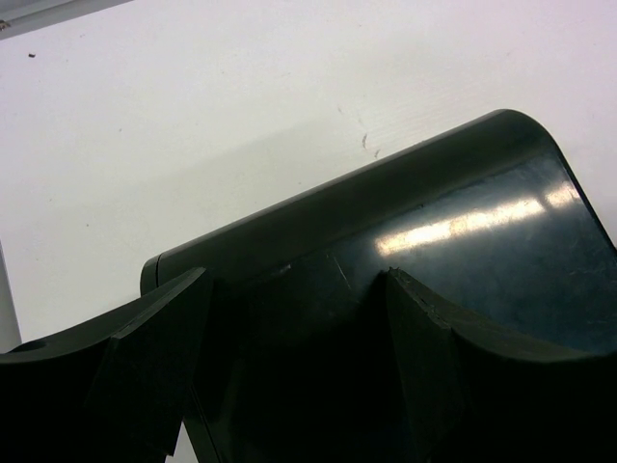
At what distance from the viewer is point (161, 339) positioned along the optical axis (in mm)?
103

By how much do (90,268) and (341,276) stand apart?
10.91 inches

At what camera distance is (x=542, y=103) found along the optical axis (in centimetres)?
34.6

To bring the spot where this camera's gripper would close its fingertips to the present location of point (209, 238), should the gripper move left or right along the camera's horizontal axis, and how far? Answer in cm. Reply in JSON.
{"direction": "left", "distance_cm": 3.9}

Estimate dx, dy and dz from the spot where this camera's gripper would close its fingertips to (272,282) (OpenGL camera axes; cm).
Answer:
(-0.9, -0.2, -0.3)

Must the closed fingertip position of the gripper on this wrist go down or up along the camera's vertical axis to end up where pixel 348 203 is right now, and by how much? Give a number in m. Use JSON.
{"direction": "up", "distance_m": 0.031}

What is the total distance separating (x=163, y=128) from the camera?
34.8 cm

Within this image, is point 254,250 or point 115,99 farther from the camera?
point 115,99

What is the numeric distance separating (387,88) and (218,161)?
170 mm

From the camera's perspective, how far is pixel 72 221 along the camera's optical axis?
1.110 ft

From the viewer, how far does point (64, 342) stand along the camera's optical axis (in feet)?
0.253

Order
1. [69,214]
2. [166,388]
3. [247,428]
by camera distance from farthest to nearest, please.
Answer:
[69,214] > [247,428] > [166,388]

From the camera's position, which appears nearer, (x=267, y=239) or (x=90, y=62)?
(x=267, y=239)

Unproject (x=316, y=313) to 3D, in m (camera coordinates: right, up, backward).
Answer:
(0.002, -0.032, -0.150)

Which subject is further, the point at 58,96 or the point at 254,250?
the point at 58,96

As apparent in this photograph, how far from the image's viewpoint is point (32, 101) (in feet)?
1.162

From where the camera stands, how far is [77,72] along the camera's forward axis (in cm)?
35.7

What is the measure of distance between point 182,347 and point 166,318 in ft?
0.059

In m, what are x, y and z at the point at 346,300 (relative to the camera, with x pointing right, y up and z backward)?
(0.014, -0.027, -0.150)

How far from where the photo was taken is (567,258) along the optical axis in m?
0.150

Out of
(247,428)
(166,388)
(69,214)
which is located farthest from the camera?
(69,214)

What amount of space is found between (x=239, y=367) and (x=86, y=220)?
0.266 meters

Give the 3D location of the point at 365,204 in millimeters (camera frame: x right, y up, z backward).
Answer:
(22, 12, -158)

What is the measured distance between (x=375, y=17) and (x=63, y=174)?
0.328m

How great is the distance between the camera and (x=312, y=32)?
359 mm

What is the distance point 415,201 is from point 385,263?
29 millimetres

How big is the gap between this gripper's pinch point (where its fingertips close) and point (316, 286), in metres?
0.009
